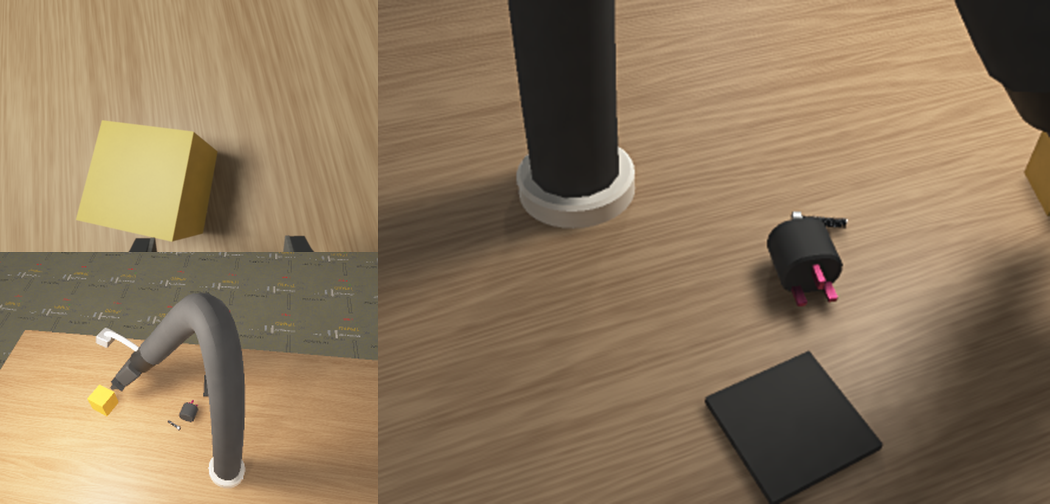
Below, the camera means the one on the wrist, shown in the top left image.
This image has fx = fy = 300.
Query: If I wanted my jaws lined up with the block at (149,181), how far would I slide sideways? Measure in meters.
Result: Approximately 0.036 meters left.
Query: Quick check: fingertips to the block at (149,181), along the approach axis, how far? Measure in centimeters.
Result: 3.7 centimeters along the approach axis.
